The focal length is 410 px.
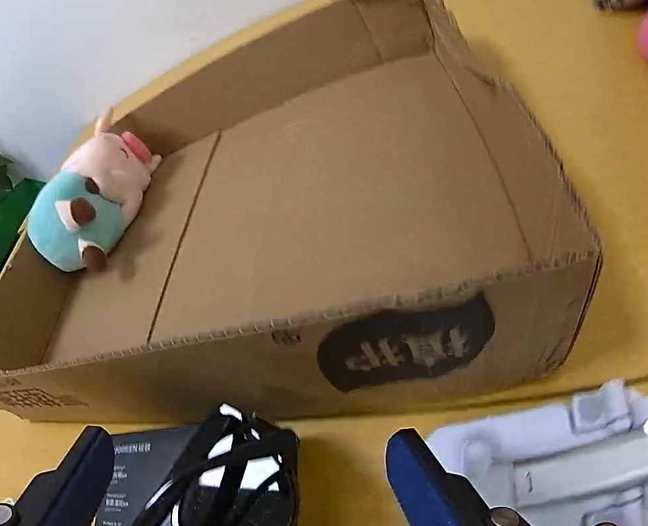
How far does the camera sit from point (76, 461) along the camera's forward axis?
0.08 meters

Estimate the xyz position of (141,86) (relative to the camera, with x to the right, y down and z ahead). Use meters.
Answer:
(-0.415, -0.446, 0.858)

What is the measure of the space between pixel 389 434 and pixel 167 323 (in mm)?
182

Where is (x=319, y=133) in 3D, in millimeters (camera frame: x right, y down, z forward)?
(-1, -113, 345)

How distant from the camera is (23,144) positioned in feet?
3.14

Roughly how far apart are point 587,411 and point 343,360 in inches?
4.13

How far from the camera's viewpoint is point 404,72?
1.155 ft

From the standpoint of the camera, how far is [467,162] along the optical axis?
0.831ft

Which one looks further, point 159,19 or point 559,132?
point 159,19

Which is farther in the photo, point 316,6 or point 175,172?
point 316,6

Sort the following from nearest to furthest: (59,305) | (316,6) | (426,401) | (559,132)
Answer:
(426,401), (559,132), (59,305), (316,6)

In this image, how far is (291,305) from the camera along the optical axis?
0.793ft

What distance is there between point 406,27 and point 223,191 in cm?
23.9

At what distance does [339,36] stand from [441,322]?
338 millimetres

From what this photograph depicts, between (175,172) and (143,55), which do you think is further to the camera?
(143,55)

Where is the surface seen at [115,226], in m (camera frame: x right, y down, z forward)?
(-0.201, -0.041, 0.362)

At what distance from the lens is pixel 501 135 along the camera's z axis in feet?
0.68

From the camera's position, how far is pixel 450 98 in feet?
0.99

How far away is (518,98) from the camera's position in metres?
0.16

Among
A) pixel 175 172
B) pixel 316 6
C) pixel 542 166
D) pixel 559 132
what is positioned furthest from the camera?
pixel 316 6

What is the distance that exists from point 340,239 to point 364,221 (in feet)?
0.06

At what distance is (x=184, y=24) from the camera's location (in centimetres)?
74.0

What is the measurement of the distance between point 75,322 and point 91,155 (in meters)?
0.17
